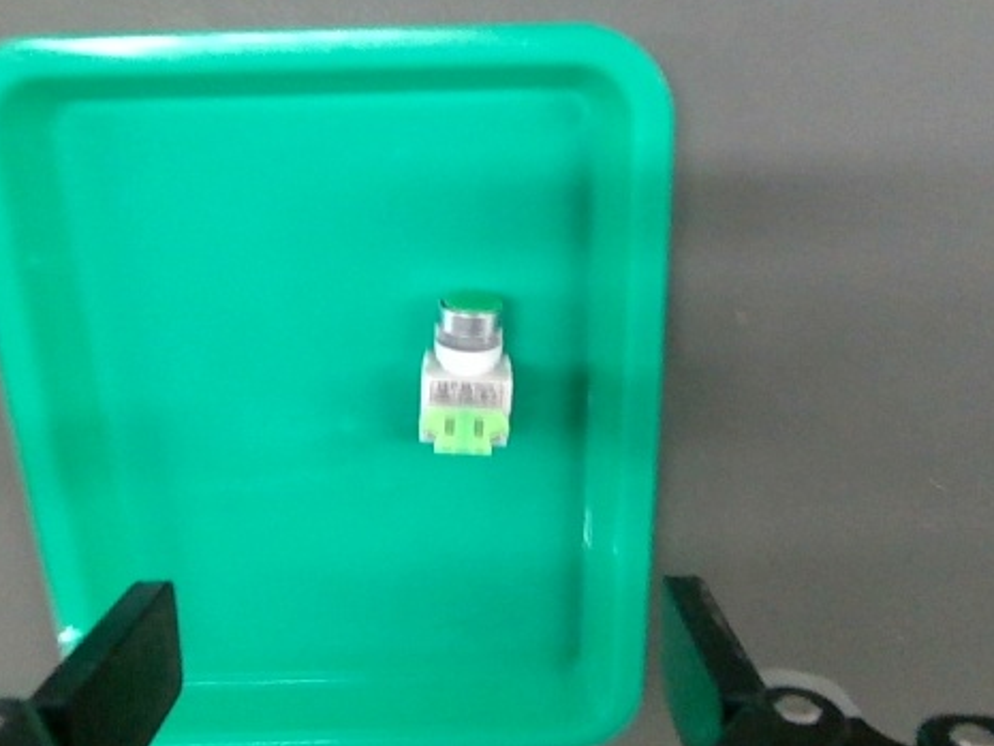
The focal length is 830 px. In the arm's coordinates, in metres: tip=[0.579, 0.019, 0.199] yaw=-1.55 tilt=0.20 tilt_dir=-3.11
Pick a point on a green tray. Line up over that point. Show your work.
Green tray: pixel (223, 225)
Going straight down, the gripper lands at: (447, 350)
Error right in the image: about -0.091 m
Error up in the image: about 0.049 m
Image right, in the arm's axes = (cos(yaw), sin(yaw)) = (cos(-1.55), sin(-1.55)) = (0.021, -1.000)
Image up, in the arm's axes = (-sin(yaw), cos(yaw)) = (1.000, 0.021)
Move = error right * image right + error up * image up = -0.091 * (0.021, -1.000) + 0.049 * (1.000, 0.021) = (0.047, 0.092) m
New position = tip + move = (0.579, 0.019) + (0.047, 0.092) = (0.626, 0.111) m
Length of the move = sqrt(0.047^2 + 0.092^2) = 0.103 m
Lined up before the move (within 0.02 m)? 0.103 >= 0.02, so no
